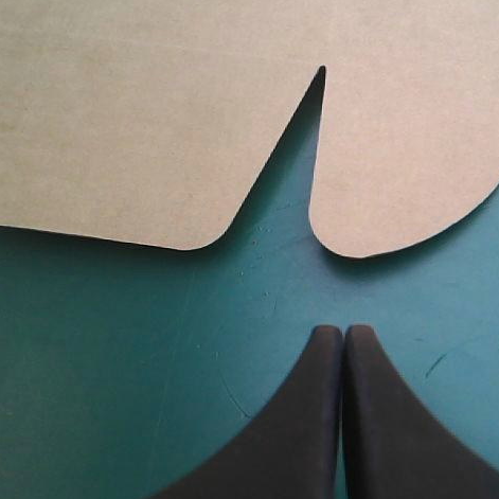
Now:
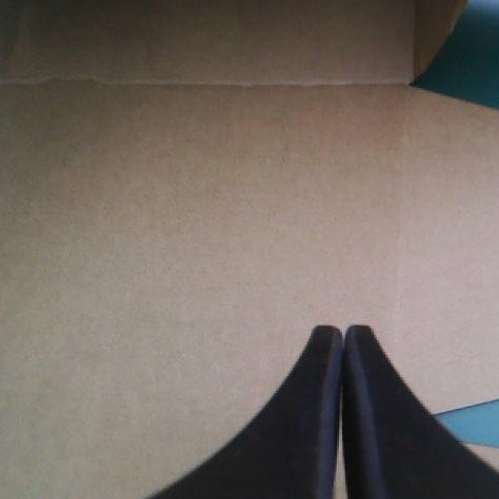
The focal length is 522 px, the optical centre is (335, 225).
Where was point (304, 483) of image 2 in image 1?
on the gripper
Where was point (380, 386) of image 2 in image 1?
on the gripper
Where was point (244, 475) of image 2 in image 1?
on the gripper
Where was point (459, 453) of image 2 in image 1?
on the gripper
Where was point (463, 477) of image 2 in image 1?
on the gripper
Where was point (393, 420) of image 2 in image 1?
on the gripper
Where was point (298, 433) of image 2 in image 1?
on the gripper
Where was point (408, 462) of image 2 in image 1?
on the gripper
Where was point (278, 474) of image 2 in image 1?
on the gripper
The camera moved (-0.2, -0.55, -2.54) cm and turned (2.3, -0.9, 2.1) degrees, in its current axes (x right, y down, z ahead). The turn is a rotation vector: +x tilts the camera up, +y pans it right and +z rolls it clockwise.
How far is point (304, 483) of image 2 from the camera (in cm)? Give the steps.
Same point in image 1: it moves with the camera, so can't triangulate
Depth by eye ≈ 6.2 cm
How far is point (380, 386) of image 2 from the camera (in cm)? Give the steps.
Same point in image 1: it moves with the camera, so can't triangulate
Depth by eye ≈ 9.1 cm
